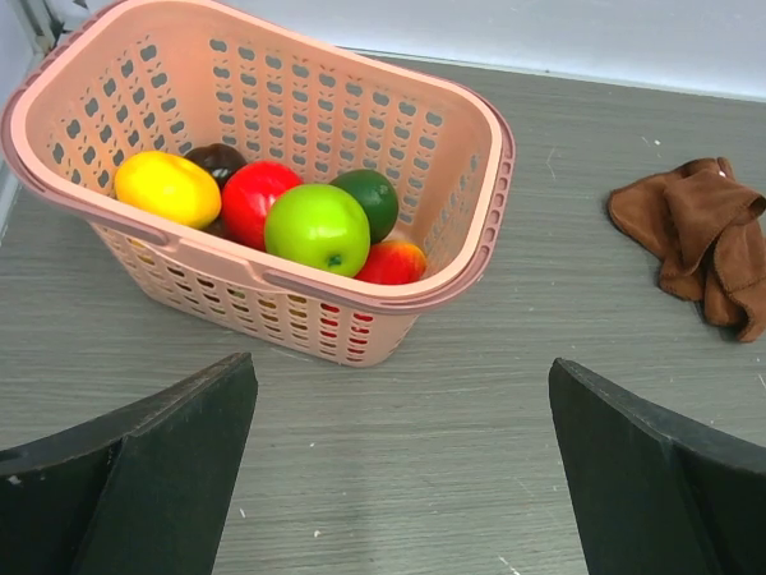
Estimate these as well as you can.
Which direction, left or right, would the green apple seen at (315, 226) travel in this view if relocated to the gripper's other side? right
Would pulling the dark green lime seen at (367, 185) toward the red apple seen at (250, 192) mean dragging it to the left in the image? yes
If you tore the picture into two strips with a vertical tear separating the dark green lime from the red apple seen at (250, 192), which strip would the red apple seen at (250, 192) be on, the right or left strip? left
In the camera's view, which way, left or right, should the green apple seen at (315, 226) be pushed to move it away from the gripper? left
